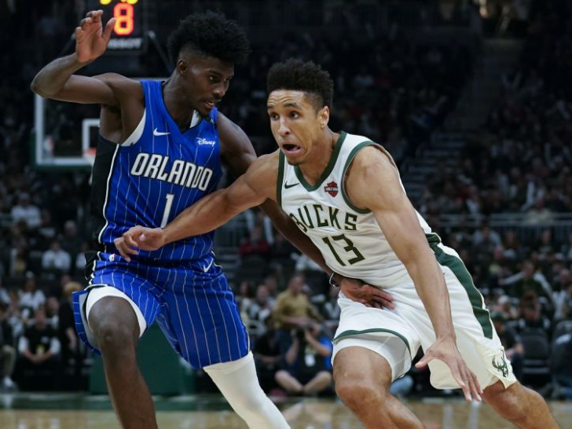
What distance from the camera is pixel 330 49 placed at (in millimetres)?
23853

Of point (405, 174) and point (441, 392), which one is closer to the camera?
point (441, 392)

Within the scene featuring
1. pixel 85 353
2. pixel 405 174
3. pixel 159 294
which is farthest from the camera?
pixel 405 174

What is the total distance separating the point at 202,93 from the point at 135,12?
19.9 feet

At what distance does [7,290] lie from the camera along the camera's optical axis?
637 inches

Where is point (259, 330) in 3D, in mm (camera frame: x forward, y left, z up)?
(13511, 313, -1377)

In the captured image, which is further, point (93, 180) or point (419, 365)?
point (93, 180)

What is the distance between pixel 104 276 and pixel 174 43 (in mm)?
1243

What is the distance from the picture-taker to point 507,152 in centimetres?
2063

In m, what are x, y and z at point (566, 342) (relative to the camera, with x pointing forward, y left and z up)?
(12.63, -3.12, -1.42)

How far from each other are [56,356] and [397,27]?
535 inches

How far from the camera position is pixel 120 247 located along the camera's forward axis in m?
5.48

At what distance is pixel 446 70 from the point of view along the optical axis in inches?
927

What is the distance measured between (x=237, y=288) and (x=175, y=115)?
34.6ft

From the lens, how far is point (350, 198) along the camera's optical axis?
5.19 m

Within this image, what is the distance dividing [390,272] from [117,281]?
1323 mm

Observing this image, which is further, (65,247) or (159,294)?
(65,247)

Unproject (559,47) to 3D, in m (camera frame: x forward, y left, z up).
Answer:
(23.69, -5.72, 3.49)

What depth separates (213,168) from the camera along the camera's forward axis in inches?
230

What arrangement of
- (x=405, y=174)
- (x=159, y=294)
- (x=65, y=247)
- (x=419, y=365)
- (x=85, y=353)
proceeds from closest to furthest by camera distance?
(x=419, y=365), (x=159, y=294), (x=85, y=353), (x=65, y=247), (x=405, y=174)

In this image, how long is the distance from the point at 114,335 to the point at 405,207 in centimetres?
142

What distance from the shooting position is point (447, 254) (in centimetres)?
569

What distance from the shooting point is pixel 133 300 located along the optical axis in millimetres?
5404
